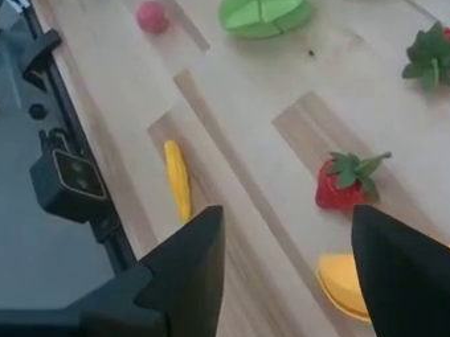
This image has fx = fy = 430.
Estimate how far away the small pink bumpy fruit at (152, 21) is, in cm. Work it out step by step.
Real span ~ 3.0 cm
Edge pixels: (146, 1), (157, 34)
Span in the image = sqrt((157 - 146)**2 + (34 - 1)**2) = 35 px
Depth = focal length * real span / span in the image = 430 * 3.0 / 35 = 36.9 cm
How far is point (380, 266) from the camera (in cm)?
8.8
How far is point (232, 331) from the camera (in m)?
0.271
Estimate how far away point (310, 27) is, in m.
0.337
